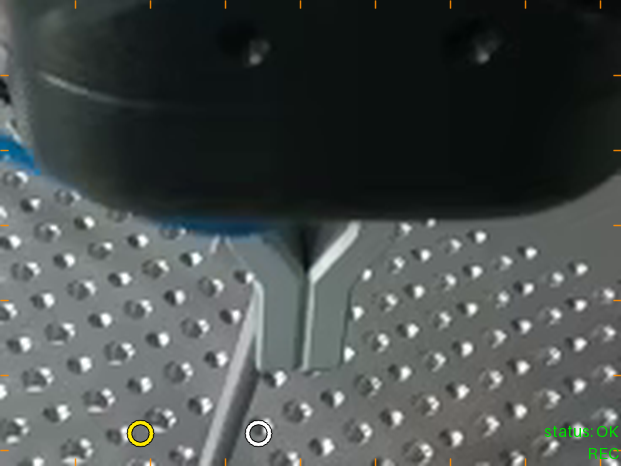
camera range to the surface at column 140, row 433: 30.0 cm
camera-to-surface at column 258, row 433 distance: 31.8 cm
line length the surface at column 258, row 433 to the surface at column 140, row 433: 3.9 cm
